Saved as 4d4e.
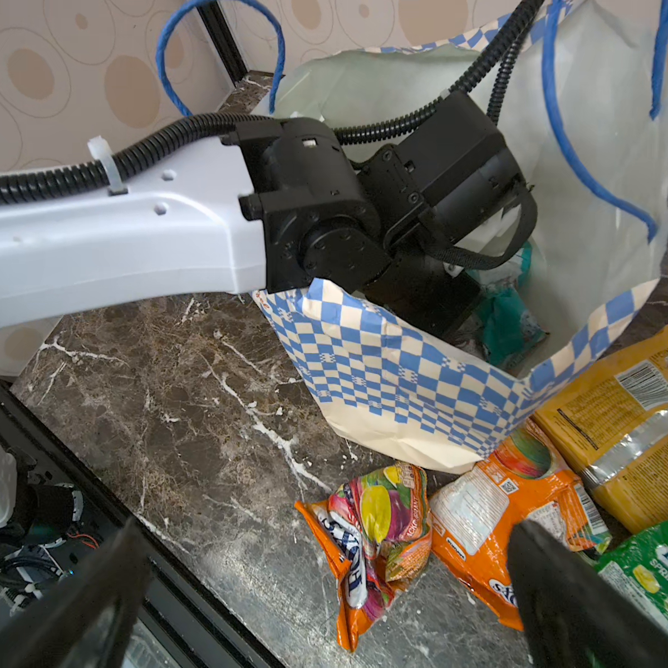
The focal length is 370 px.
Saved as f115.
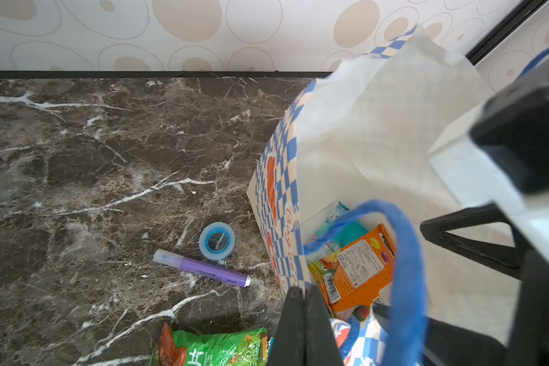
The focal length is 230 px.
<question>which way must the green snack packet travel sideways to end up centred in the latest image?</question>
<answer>right</answer>
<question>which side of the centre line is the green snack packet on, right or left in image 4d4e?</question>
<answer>right</answer>
